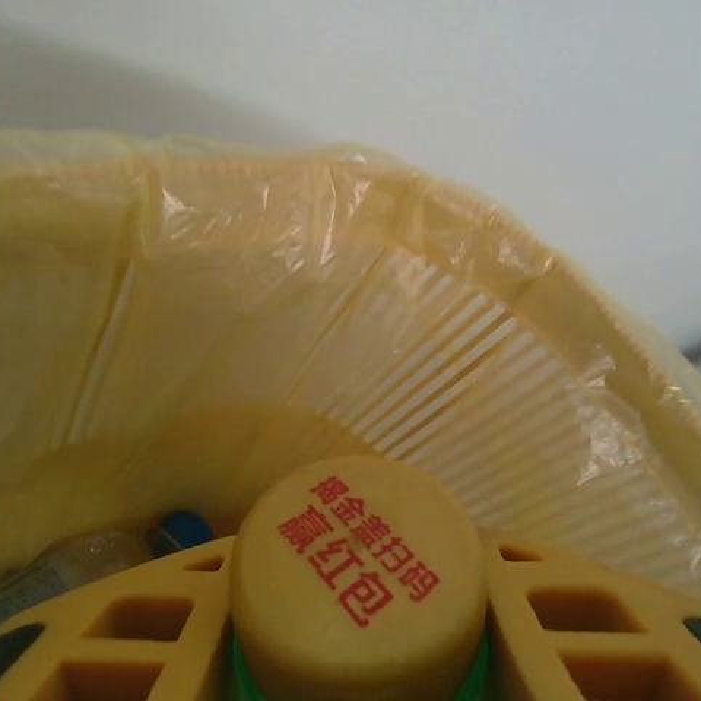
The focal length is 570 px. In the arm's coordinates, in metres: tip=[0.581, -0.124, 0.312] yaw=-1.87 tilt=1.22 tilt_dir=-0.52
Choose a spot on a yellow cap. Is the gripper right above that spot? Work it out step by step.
Yellow cap: at (358, 584)
Where the gripper would land: (359, 554)
Offset right in the picture ≈ -0.016 m
Offset up in the picture ≈ -0.014 m
Picture right, in the arm's axes = (cos(yaw), sin(yaw)) = (cos(-1.87), sin(-1.87)) = (-0.295, -0.956)
Picture up, in the arm's axes = (-sin(yaw), cos(yaw)) = (0.956, -0.295)
Move = offset right × picture right + offset up × picture up = -0.016 × (-0.295, -0.956) + (-0.014) × (0.956, -0.295) = (-0.009, 0.019) m
New position = tip + move = (0.581, -0.124) + (-0.009, 0.019) = (0.572, -0.105) m
Distance to move = √((-0.009)² + 0.019²) = 0.021 m
Lined up (within 0.02 m)? 0.021 ≥ 0.02, so no
